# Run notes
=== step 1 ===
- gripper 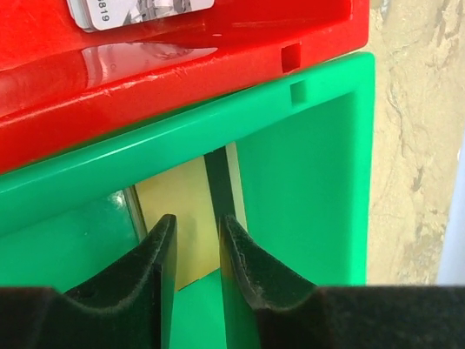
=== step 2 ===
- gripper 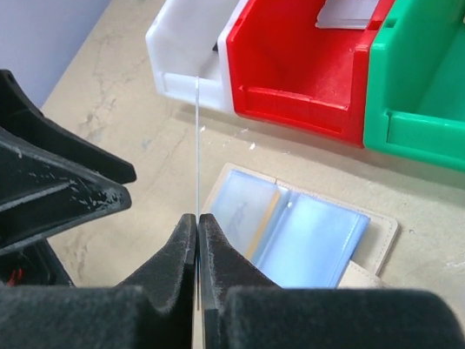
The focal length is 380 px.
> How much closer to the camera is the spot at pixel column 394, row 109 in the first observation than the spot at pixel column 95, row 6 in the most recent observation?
0.415 m
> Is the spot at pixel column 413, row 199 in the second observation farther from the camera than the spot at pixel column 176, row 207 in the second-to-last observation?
yes
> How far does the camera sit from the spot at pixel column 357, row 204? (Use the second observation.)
0.275 m
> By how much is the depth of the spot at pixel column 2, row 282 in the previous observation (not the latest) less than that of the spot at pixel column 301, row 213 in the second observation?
0.142 m
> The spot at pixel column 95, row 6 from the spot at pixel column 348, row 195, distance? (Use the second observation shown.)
0.635 m
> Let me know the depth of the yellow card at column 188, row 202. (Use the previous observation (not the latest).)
0.185 m
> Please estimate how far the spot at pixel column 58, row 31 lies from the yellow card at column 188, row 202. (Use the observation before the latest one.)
0.093 m
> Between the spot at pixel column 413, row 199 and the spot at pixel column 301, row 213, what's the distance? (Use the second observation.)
0.075 m
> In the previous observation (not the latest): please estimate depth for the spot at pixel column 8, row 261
0.144 m
